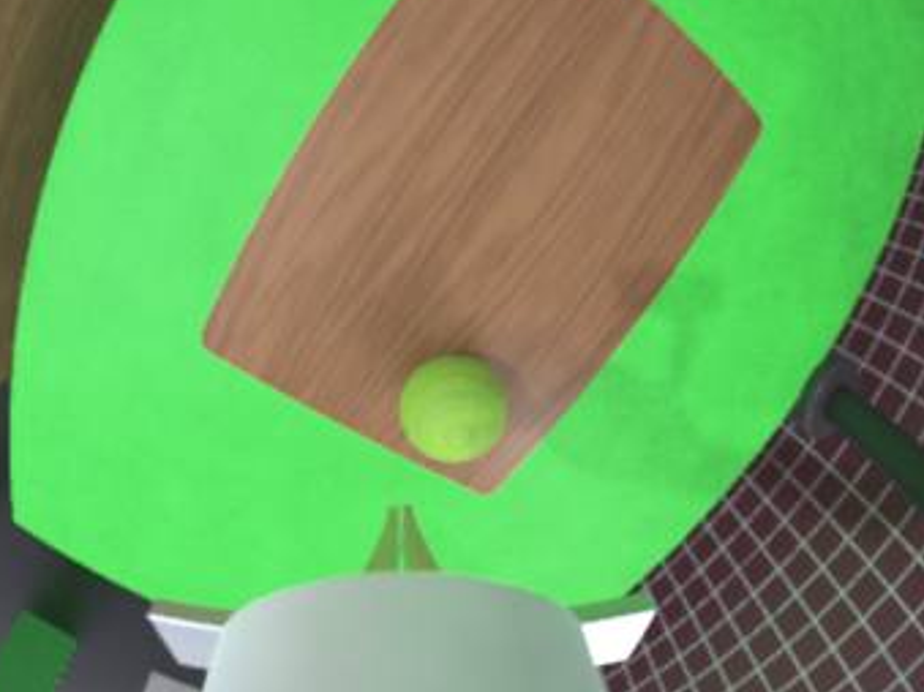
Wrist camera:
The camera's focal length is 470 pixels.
<question>left/right + up/down from the gripper's centerline to point <167, 4>
I need it in m. Answer in a sentence.</question>
<answer>To face point <167, 4> head-on, the hand should translate 0.15 m to the left and 0.21 m up.</answer>
<question>What movement along the gripper's own three axes takes its tips to point <159, 314>? I need it in m. Answer in a sentence.</question>
<answer>My fingers reach point <159, 314> once I move 0.17 m to the left, 0.00 m up and 0.18 m forward.</answer>
<question>What forward distance along the gripper's pointing direction separates the fingertips from the ball? I need it in m. Answer in a sentence.</question>
<answer>Measured along the approach axis, the fingertips are short of the ball by 0.12 m.</answer>
<question>After a 0.1 m push forward along its pointing axis, is the end effector still shy of point <167, 4>? (Y/N)</question>
<answer>Y</answer>
<question>Tell me the along-axis distance from the gripper's tips to point <154, 341>. I need it in m. Answer in a sentence.</question>
<answer>Looking down the gripper's axis, the fingertips are behind point <154, 341> by 0.18 m.</answer>
<question>Should the hand be moved left or right to match up with the ball? Answer in a sentence.</question>
<answer>In the photo, the ball is found to the right of the gripper.</answer>
